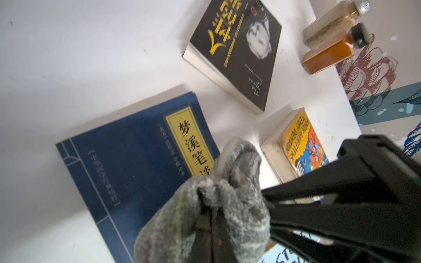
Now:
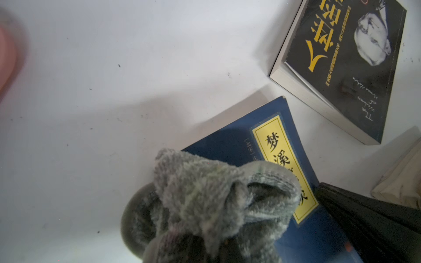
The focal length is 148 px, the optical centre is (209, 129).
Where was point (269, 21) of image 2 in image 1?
[182, 12]
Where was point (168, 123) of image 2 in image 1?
[75, 86]
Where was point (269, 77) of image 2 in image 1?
[182, 57]
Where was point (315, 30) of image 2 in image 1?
[215, 24]
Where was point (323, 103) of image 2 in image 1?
[223, 80]
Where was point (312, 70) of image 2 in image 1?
[212, 53]
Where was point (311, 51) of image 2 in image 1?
[212, 39]
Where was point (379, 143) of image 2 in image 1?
[263, 111]
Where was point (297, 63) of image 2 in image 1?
[200, 45]
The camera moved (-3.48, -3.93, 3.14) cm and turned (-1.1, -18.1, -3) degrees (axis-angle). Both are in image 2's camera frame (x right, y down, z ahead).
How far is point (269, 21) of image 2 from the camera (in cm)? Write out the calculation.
Match in image 1: (182, 12)
Lens distortion: small, but non-square pixels can throw off triangulation
Depth by eye: about 17.5 cm
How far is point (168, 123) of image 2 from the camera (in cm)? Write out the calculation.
Match in image 1: (75, 86)
Lens distortion: small
Without the rotation = (75, 86) rotated by (1.1, 18.1, 3) degrees = (144, 87)
Parallax in y = 87 - 123 = -36 px
Pixels from centre = 87 - 129 = -42 px
Depth = (focal length * move down - pixels from centre * move ahead) / parallax = (148 * (-3.93) - (-42) * 3.14) / (-36) = (-581.64 - (-131.88)) / (-36) = -449.76 / (-36) = 12.5 cm
